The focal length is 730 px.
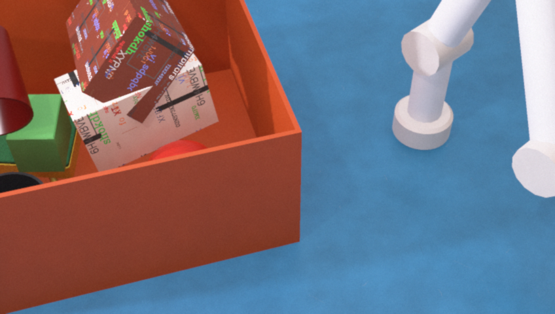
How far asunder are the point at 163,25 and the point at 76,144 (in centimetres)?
21.8

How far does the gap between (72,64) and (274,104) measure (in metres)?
0.30

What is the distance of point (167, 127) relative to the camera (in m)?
0.74

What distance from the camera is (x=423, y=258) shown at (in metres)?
0.77

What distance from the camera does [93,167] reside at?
2.831 feet

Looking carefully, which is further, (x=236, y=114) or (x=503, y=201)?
(x=236, y=114)

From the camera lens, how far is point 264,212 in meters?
0.73

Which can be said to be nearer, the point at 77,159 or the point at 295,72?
the point at 77,159

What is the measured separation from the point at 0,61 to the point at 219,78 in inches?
12.54

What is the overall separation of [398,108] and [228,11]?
0.24 m

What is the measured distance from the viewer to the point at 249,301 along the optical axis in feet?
2.43

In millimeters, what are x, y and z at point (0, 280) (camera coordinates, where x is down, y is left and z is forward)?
(118, 264, 695)

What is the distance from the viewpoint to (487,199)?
2.711ft

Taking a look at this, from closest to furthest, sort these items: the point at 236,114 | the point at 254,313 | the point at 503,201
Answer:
the point at 254,313
the point at 503,201
the point at 236,114

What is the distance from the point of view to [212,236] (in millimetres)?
739

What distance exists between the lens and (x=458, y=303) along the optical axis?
73.7cm

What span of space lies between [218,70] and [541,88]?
1.492 ft

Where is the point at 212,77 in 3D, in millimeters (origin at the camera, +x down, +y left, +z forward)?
(-105, 86, 968)

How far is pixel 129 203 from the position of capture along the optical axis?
668 millimetres

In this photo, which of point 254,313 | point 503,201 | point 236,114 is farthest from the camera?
point 236,114

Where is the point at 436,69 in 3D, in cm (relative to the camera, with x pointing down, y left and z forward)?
(-9.4, -16.9, 77.6)

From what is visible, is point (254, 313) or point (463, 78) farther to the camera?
point (463, 78)

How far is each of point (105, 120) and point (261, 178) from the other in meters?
0.16
